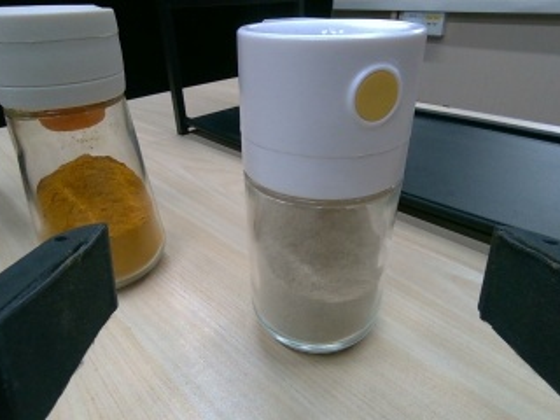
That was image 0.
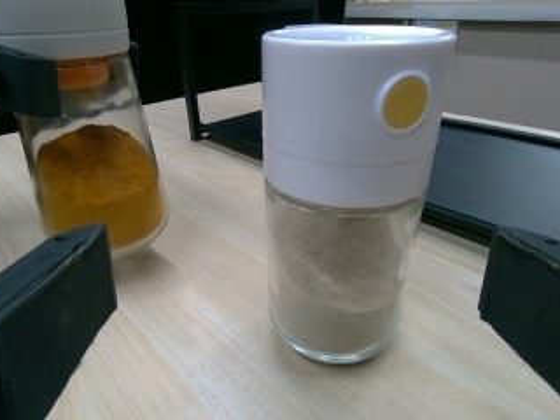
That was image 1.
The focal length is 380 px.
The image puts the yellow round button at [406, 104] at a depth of eleven centimetres.
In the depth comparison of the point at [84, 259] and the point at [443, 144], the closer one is the point at [84, 259].
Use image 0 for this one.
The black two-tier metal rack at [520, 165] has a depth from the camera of thirty-five centimetres.
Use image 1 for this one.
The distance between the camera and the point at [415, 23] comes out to one hundred fifty-one centimetres.
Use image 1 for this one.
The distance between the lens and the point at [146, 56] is one hundred thirty-one centimetres.
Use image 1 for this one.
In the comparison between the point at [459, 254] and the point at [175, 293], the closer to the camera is the point at [175, 293].
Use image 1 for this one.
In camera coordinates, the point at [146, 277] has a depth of twenty-three centimetres.
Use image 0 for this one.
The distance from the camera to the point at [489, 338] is nineteen centimetres.
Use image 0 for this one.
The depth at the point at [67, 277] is seven centimetres.
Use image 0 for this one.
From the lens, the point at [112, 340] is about eighteen centimetres away.
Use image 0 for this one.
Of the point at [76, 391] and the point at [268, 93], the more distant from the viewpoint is the point at [76, 391].
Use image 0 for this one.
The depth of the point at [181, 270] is twenty-three centimetres.
